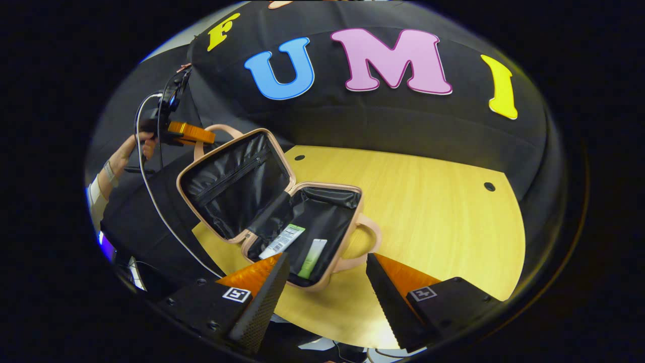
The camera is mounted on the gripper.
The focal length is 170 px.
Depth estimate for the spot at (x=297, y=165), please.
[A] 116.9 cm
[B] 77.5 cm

B

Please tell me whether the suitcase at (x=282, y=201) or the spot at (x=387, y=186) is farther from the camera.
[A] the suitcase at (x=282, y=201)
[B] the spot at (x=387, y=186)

B

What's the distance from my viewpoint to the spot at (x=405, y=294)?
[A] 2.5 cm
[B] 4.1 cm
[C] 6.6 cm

C

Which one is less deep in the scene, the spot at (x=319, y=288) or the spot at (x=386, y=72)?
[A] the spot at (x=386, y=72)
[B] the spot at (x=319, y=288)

B

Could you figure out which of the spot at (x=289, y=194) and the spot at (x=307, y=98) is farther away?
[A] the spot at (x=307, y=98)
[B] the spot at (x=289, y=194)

A

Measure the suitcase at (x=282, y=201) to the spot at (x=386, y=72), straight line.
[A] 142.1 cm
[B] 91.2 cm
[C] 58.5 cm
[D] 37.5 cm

C

